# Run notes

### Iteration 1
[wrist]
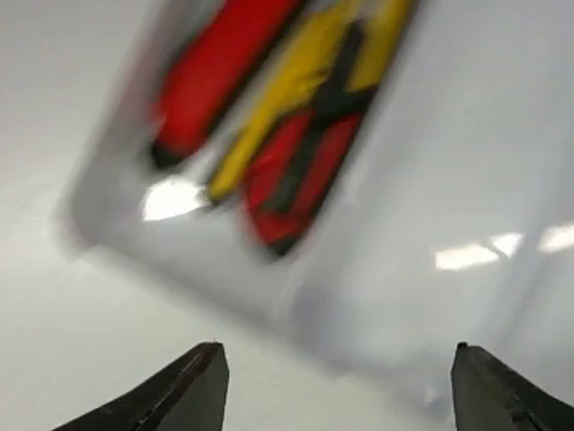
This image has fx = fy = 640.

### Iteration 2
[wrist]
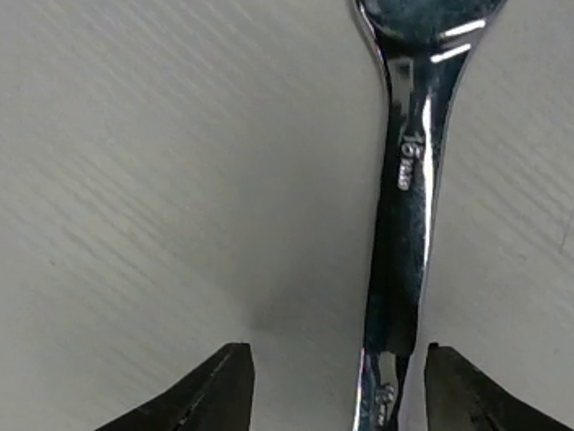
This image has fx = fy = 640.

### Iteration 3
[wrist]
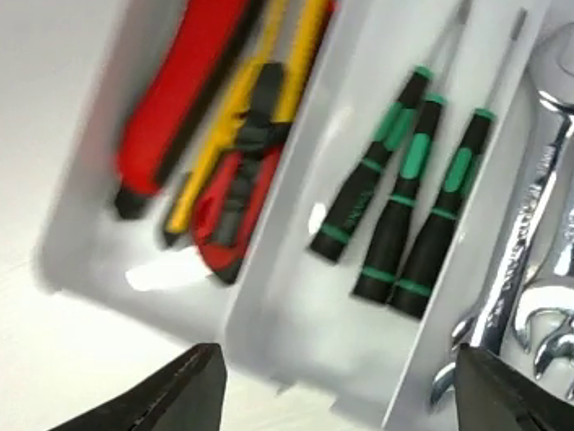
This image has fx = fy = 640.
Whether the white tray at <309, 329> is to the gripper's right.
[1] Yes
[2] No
[2]

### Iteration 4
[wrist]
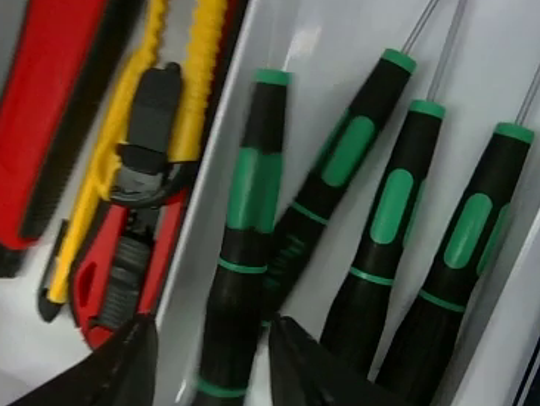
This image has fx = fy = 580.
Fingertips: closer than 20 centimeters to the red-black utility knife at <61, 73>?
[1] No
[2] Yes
[2]
